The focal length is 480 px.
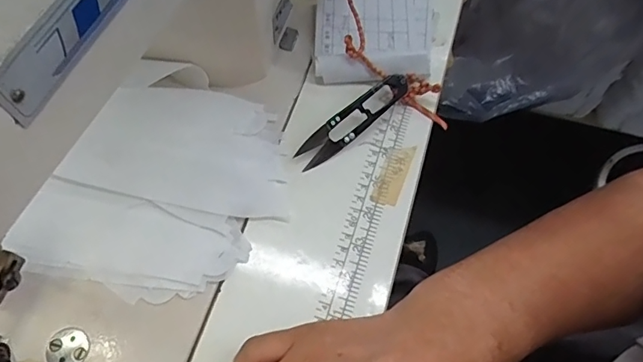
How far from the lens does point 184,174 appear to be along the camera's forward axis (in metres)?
0.338

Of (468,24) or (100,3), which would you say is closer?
(100,3)

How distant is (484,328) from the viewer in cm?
27.0

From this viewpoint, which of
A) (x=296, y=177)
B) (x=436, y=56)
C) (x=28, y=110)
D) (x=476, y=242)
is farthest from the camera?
(x=476, y=242)

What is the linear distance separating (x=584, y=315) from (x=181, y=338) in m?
0.247

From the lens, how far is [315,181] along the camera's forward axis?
348mm

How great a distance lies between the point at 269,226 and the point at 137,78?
14.8 centimetres

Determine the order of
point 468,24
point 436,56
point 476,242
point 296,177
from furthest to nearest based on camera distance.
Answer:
point 476,242 > point 468,24 > point 436,56 > point 296,177

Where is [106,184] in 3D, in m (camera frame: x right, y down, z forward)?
(-0.147, 0.003, 0.328)

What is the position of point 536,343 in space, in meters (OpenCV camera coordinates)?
(0.125, 0.094, 0.279)

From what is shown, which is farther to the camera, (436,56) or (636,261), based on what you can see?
(436,56)

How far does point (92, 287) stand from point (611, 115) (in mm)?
998

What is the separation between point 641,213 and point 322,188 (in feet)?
0.682

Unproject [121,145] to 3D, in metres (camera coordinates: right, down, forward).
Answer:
(-0.142, -0.025, 0.339)

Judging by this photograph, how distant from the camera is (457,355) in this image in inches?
10.35

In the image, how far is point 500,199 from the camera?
111.6 centimetres

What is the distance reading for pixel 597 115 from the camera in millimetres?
986

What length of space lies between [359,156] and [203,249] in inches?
5.15

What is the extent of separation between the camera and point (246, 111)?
366 millimetres

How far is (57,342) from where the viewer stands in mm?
295

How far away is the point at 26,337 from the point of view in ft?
0.966

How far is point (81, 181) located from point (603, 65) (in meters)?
0.849
